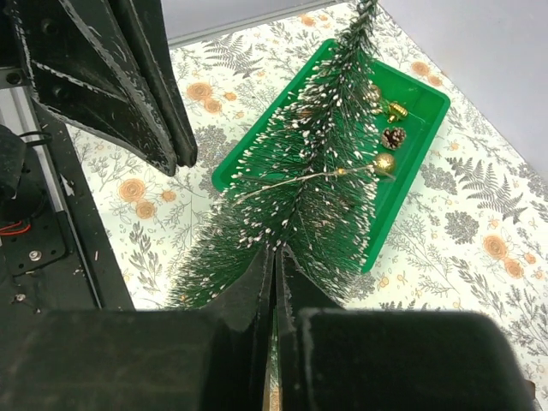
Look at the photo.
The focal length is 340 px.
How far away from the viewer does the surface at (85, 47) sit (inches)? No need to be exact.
6 inches.
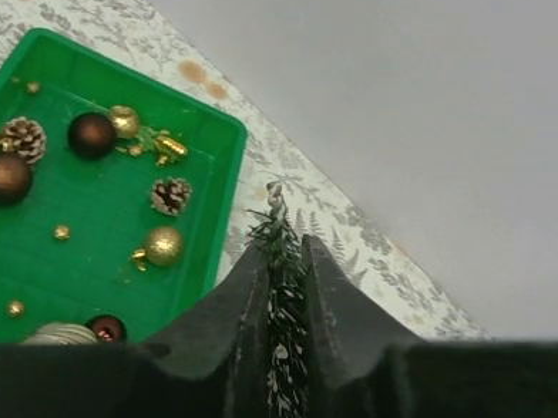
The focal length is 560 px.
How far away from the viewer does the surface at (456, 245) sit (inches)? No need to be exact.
27 inches.
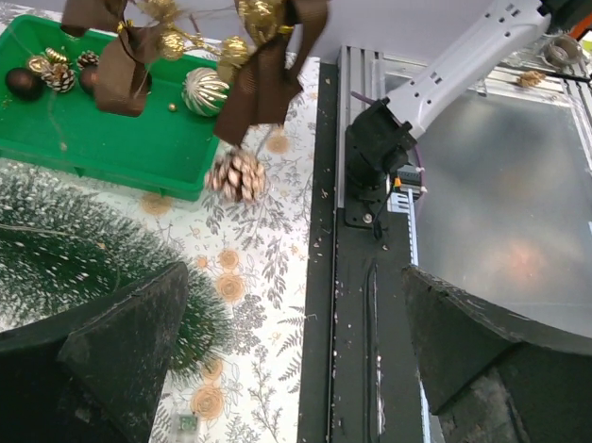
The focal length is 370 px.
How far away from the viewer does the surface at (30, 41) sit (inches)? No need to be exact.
24 inches.
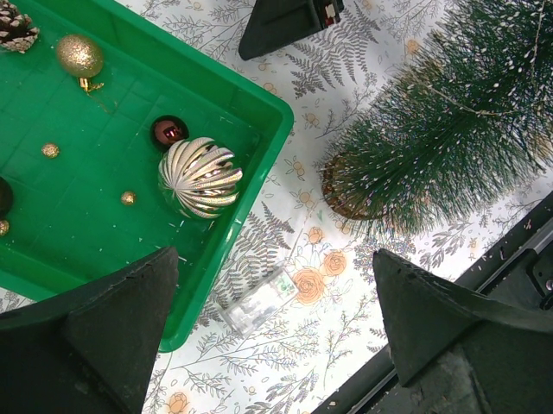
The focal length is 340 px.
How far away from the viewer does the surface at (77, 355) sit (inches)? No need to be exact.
3 inches.
